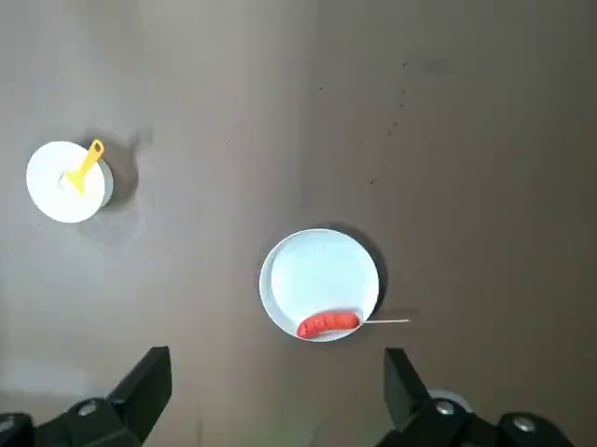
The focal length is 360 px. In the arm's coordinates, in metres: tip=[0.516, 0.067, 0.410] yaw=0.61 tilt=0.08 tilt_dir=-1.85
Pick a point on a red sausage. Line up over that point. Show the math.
Red sausage: at (327, 323)
Spot straight below the gripper: (311, 216)
Error right in the image: about 0.026 m
Error up in the image: about -0.162 m
Image right, in the arm's axes = (cos(yaw), sin(yaw)) = (cos(0.61), sin(0.61)) = (0.820, 0.573)
Image up, in the arm's axes = (-sin(yaw), cos(yaw)) = (-0.573, 0.820)
Move = error right * image right + error up * image up = 0.026 * (0.820, 0.573) + (-0.162) * (-0.573, 0.820) = (0.114, -0.118) m
New position = tip + move = (0.516, 0.067) + (0.114, -0.118) = (0.630, -0.051) m
Length of the move = sqrt(0.114^2 + (-0.118)^2) = 0.164 m
Already lined up (within 0.02 m)? 0.164 >= 0.02, so no
